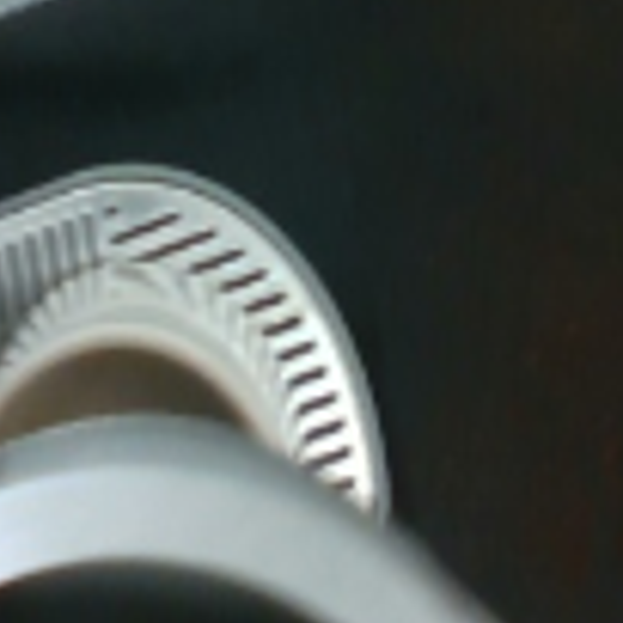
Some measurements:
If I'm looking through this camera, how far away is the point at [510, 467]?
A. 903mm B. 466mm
B. 466mm
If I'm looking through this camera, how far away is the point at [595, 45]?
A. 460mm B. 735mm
A. 460mm
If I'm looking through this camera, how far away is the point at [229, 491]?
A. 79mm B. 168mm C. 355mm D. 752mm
B. 168mm
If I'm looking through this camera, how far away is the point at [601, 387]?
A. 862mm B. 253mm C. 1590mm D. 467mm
D. 467mm
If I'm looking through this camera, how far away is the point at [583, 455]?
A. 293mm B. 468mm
B. 468mm
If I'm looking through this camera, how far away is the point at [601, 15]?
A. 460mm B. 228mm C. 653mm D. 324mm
A. 460mm
